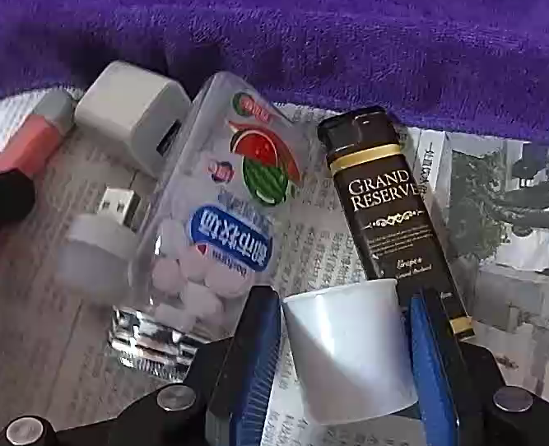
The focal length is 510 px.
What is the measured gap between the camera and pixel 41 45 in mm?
166

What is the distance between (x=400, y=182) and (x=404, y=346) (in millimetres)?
54

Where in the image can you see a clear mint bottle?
[220, 224]

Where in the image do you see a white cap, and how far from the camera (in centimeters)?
(351, 355), 10.4 centimeters

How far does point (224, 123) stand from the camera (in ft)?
0.42

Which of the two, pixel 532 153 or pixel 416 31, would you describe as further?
pixel 532 153

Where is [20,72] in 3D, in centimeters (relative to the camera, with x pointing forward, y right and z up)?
(18.1, -10.5, 5.8)

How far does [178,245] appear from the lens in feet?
0.39

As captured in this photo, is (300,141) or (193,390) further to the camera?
(300,141)

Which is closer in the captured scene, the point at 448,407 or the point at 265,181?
the point at 448,407

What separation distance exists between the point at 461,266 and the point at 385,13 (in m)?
0.10

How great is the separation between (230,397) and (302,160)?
84 millimetres

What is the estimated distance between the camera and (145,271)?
0.391 feet

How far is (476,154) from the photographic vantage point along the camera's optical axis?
0.497 ft

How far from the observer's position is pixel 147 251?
0.391 ft

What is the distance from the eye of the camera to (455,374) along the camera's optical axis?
3.26 inches

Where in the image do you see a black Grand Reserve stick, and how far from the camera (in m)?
(393, 216), 0.139 m

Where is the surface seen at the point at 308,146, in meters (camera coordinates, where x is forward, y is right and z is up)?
(0.158, 0.011, 0.024)

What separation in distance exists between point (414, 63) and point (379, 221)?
0.152 ft

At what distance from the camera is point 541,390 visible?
0.12m
